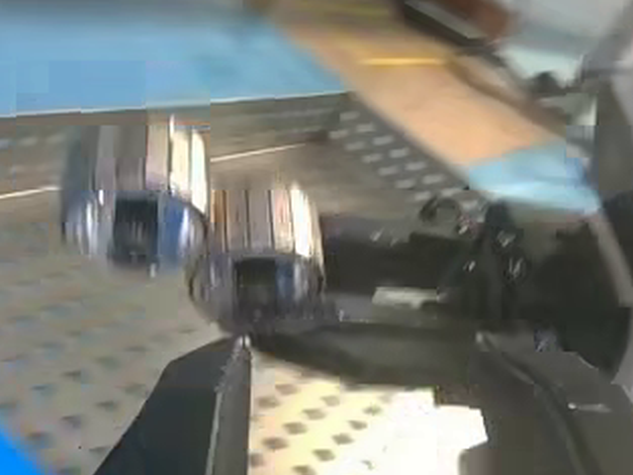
Looking at the metal roller at (134, 195), how wide is it? Report lengths in cm. Number only. -> 3.2
I want to know how far the metal roller at (134, 195) is from the camera. Report lengths in cm. Number only. -> 16.9
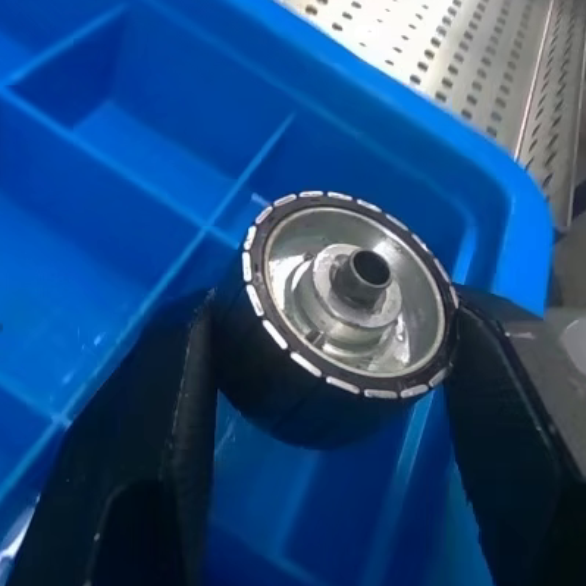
I want to know how far the blue tray is from the camera. Report lengths in cm. Number only. -> 17.1
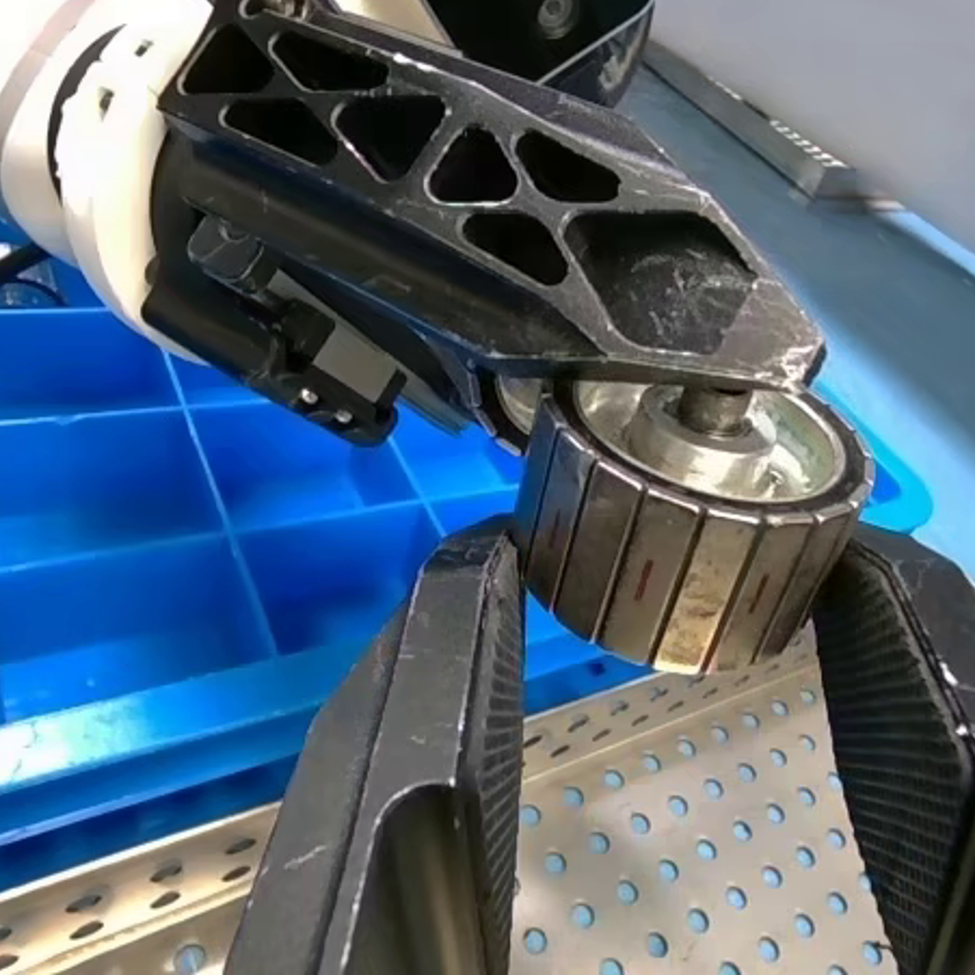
I want to know how far the blue tray is from the camera. Report lengths in cm. Number only. -> 20.8
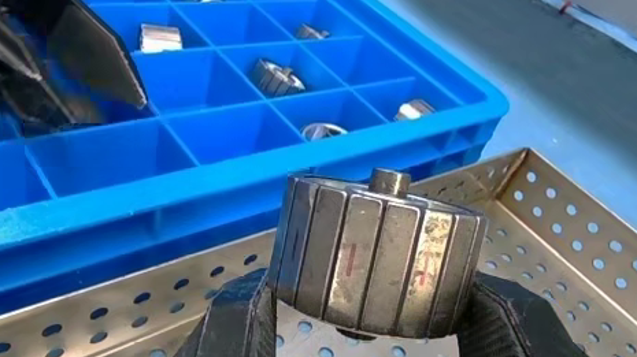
I want to know how far the ribbed metal roller at (378, 260) is from the camera. Report lengths in cm. Number only. -> 8.3
